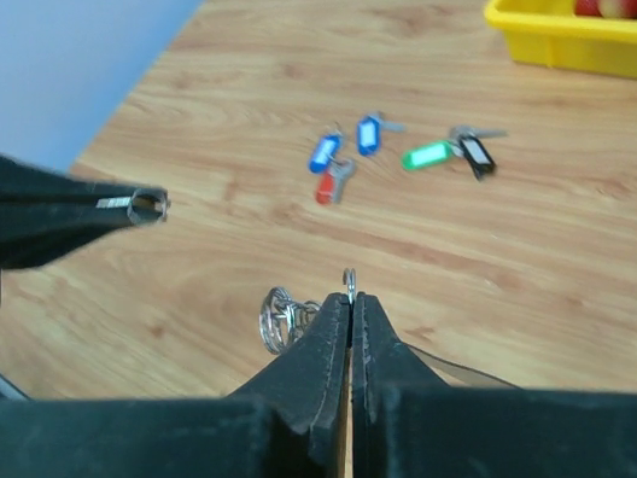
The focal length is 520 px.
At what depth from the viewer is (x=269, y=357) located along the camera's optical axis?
0.435 m

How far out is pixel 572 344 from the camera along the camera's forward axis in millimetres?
335

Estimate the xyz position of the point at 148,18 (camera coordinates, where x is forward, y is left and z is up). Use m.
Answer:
(0.850, 0.272, 0.355)

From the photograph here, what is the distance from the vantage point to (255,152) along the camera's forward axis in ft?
1.937

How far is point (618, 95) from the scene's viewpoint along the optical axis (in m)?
0.421

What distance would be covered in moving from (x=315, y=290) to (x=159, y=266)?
197 millimetres

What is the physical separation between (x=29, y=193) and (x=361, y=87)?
40.9 centimetres

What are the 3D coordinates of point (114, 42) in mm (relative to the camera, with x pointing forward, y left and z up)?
(815, 314, 302)

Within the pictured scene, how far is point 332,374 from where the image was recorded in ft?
0.288

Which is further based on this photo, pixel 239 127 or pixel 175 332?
pixel 239 127

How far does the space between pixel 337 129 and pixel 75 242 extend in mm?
337

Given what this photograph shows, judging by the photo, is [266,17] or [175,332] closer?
[175,332]

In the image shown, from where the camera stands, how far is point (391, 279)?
42.4 cm

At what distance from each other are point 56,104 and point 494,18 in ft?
2.043

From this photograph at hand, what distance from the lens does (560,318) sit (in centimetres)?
34.7

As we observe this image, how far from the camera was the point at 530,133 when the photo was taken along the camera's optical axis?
44.1 cm

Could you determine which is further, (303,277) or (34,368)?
(34,368)

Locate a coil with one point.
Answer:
(282,316)
